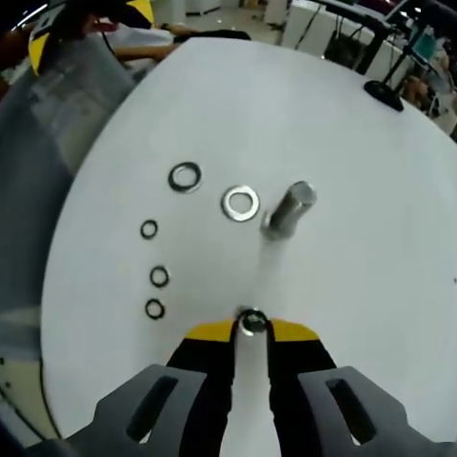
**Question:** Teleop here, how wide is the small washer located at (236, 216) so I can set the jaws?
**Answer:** about 3.5 cm

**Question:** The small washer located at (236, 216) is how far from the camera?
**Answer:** about 18.2 cm

